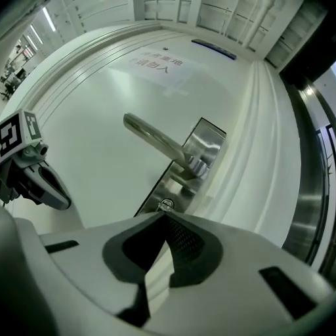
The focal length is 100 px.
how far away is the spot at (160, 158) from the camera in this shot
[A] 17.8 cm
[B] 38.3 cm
[A] 17.8 cm
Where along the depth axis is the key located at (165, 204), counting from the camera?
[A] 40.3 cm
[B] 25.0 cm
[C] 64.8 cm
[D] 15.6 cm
[D] 15.6 cm
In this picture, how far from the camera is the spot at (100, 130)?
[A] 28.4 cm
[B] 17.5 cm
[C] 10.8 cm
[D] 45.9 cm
[B] 17.5 cm
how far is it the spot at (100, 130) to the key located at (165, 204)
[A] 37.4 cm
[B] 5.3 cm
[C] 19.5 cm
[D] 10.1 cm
[C] 19.5 cm
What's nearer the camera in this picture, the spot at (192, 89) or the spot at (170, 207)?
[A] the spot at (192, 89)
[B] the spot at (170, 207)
[B] the spot at (170, 207)
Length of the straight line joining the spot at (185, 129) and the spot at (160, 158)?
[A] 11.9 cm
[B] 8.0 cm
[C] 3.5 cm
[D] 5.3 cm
[B] 8.0 cm
